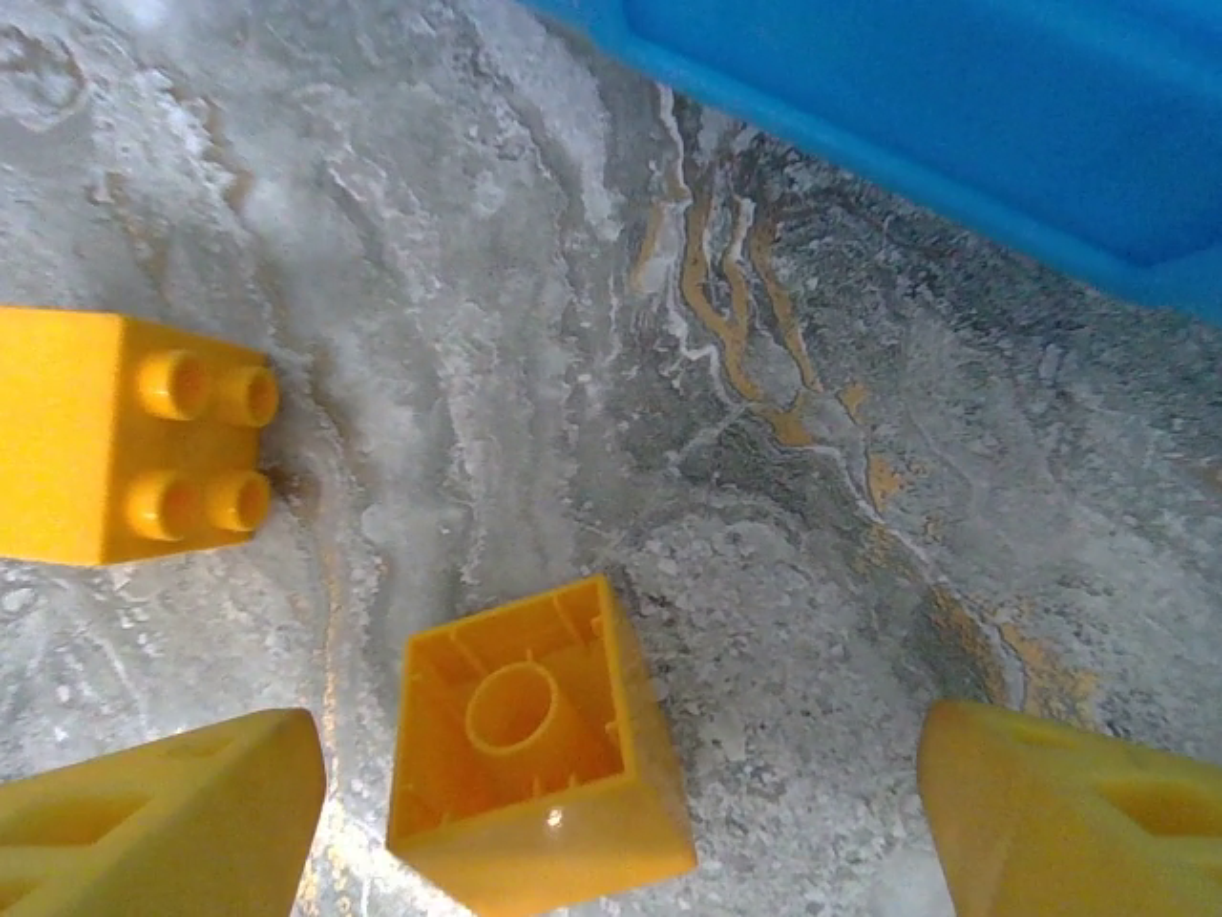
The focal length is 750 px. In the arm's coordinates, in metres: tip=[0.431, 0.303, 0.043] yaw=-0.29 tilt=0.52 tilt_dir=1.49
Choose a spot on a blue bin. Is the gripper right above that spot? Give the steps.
Blue bin: at (1051, 123)
Going straight down, the gripper lands at: (622, 741)
Gap right in the image ≈ 0.044 m
Gap up in the image ≈ 0.063 m
Image right, in the arm's axes = (cos(yaw), sin(yaw)) = (cos(-0.29), sin(-0.29)) = (0.958, -0.286)
Image up, in the arm's axes = (-sin(yaw), cos(yaw)) = (0.286, 0.958)
Move = gap right · image right + gap up · image up = 0.044 · (0.958, -0.286) + 0.063 · (0.286, 0.958) = (0.060, 0.048) m
New position = tip + move = (0.431, 0.303) + (0.060, 0.048) = (0.491, 0.351) m
Length of the move = √(0.060² + 0.048²) = 0.077 m
Lined up (within 0.02 m)? 0.077 ≥ 0.02, so no
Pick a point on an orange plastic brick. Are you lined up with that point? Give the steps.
Orange plastic brick: at (537, 793)
Going straight down, the gripper lands at: (622, 741)
Gap right in the image ≈ -0.011 m
Gap up in the image ≈ -0.006 m
Image right, in the arm's axes = (cos(yaw), sin(yaw)) = (cos(-0.29), sin(-0.29)) = (0.958, -0.286)
Image up, in the arm's axes = (-sin(yaw), cos(yaw)) = (0.286, 0.958)
Move = gap right · image right + gap up · image up = -0.011 · (0.958, -0.286) + (-0.006) · (0.286, 0.958) = (-0.012, -0.003) m
New position = tip + move = (0.431, 0.303) + (-0.012, -0.003) = (0.419, 0.300) m
Length of the move = √((-0.012)² + (-0.003)²) = 0.012 m
Lined up (within 0.02 m)? 0.012 < 0.02, so yes
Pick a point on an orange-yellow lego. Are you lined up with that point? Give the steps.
Orange-yellow lego: at (134, 419)
Going straight down, the gripper lands at: (622, 741)
Gap right in the image ≈ -0.059 m
Gap up in the image ≈ 0.042 m
Image right, in the arm's axes = (cos(yaw), sin(yaw)) = (cos(-0.29), sin(-0.29)) = (0.958, -0.286)
Image up, in the arm's axes = (-sin(yaw), cos(yaw)) = (0.286, 0.958)
Move = gap right · image right + gap up · image up = -0.059 · (0.958, -0.286) + 0.042 · (0.286, 0.958) = (-0.045, 0.057) m
New position = tip + move = (0.431, 0.303) + (-0.045, 0.057) = (0.386, 0.360) m
Length of the move = √((-0.045)² + 0.057²) = 0.073 m
Lined up (within 0.02 m)? 0.073 ≥ 0.02, so no
